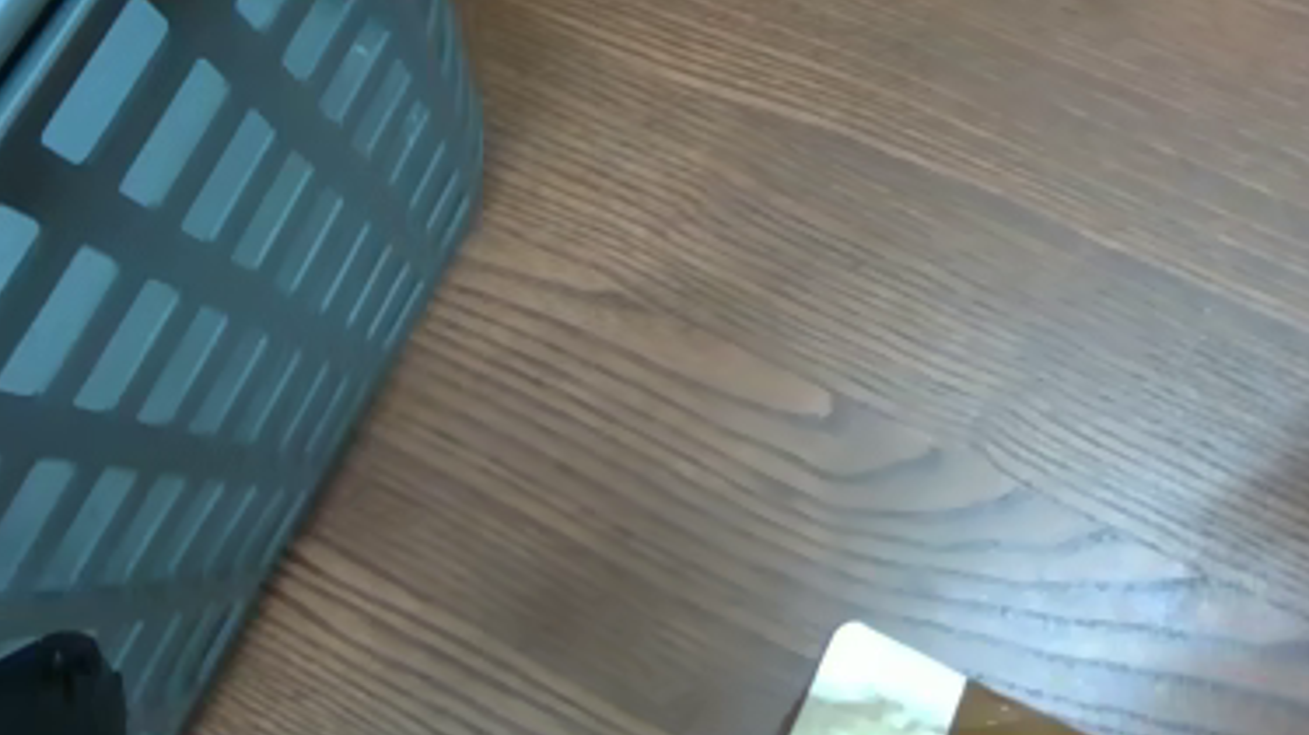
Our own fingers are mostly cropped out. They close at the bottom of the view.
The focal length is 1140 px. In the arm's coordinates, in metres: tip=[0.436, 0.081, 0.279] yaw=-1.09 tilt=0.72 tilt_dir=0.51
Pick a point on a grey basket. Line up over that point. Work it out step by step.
Grey basket: at (26, 309)
Where the gripper would land: (724, 634)
Gap right in the picture ≈ -0.114 m
Gap up in the picture ≈ 0.054 m
Picture right, in the arm's axes = (cos(yaw), sin(yaw)) = (cos(-1.09), sin(-1.09)) = (0.462, -0.887)
Picture up, in the arm's axes = (-sin(yaw), cos(yaw)) = (0.887, 0.462)
Move = gap right × picture right + gap up × picture up = -0.114 × (0.462, -0.887) + 0.054 × (0.887, 0.462) = (-0.005, 0.126) m
New position = tip + move = (0.436, 0.081) + (-0.005, 0.126) = (0.431, 0.207) m
Length of the move = √((-0.005)² + 0.126²) = 0.126 m
Already lined up (within 0.02 m)? 0.126 ≥ 0.02, so no
